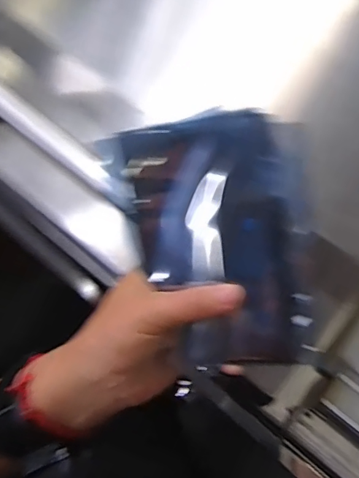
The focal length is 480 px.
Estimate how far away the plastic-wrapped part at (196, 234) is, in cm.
30.3
